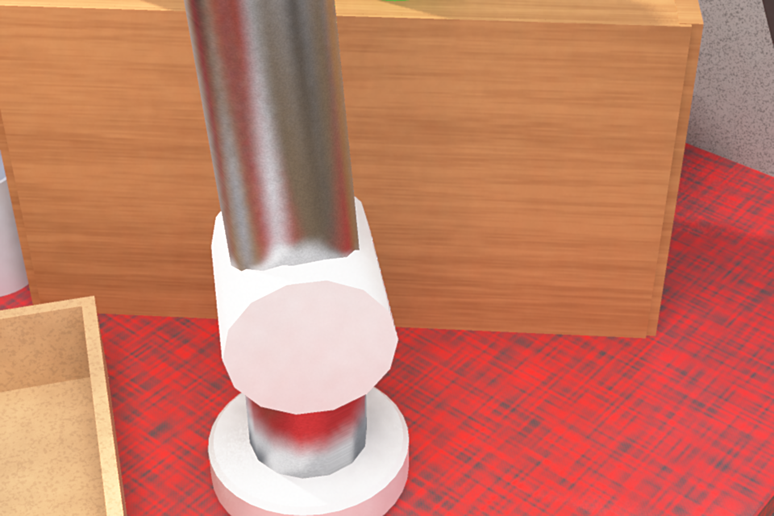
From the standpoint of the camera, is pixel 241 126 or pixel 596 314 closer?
pixel 241 126

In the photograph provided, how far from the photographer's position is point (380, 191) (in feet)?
3.397

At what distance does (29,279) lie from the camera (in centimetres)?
112.0

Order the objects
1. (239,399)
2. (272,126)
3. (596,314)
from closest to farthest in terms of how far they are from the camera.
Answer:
1. (272,126)
2. (239,399)
3. (596,314)

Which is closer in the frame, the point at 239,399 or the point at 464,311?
the point at 239,399

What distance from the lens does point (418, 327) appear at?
3.661 feet

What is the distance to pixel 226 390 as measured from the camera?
1057mm

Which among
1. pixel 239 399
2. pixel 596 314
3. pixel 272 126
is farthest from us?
pixel 596 314

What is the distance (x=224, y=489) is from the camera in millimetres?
939

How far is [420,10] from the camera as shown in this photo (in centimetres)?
95.3

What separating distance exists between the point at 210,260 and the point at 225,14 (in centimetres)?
39.7

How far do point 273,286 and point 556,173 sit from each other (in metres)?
0.293

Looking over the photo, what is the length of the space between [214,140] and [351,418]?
0.233 meters

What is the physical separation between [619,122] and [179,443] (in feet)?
1.326

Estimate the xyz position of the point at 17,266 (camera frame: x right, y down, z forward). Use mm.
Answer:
(-314, 7, 1145)

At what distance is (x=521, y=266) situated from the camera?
106.9 centimetres

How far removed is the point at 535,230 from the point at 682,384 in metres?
0.169

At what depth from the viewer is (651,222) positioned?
3.394 feet

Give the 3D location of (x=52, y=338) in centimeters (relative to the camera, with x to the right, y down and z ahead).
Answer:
(-25.6, 6.2, 103.3)

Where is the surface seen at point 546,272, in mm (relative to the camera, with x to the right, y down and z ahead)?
(127, 12, 1071)

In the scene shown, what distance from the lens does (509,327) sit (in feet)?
3.637

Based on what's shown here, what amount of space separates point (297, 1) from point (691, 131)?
0.701m
